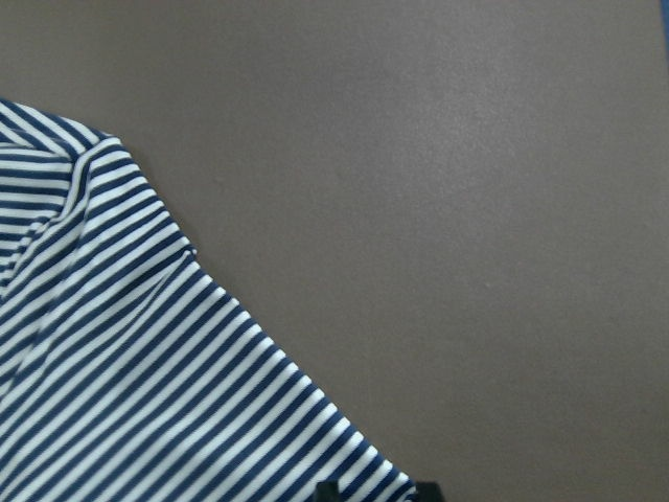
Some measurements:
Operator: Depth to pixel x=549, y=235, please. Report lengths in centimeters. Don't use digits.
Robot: Seventeen centimetres
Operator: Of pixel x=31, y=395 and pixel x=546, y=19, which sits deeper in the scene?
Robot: Pixel x=546, y=19
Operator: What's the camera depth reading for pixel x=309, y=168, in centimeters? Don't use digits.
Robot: Eighteen centimetres
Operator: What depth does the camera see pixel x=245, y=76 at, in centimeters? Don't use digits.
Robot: Twenty centimetres
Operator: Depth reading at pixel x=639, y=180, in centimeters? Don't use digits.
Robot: Eighteen centimetres
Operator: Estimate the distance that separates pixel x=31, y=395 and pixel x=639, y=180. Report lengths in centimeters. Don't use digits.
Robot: Twenty-three centimetres
